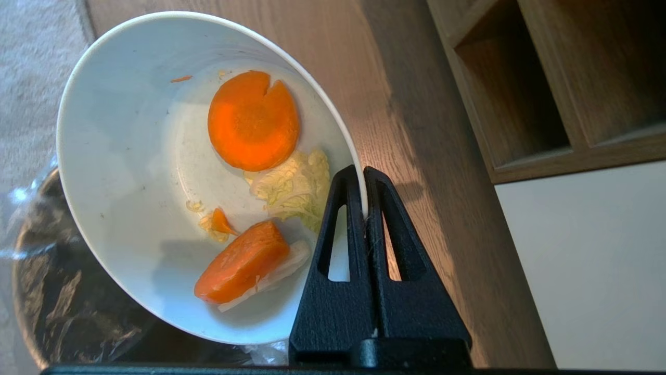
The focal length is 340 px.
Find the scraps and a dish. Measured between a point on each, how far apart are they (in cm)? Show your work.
Scraps: pixel (253, 121), depth ≈ 13.8 cm
Dish: pixel (119, 172), depth ≈ 14.1 cm
Difference across the image ≈ 6.2 cm
Depth difference = 14.1 − 13.8 = 0.3 cm
Total distance = √(difference across the image² + depth difference²) = √(6.2² + 0.3²) = 6.2 cm
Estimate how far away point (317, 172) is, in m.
0.141
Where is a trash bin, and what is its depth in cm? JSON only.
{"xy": [62, 297], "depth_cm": 20.7}
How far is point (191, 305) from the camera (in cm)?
13.7
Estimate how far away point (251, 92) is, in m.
0.137
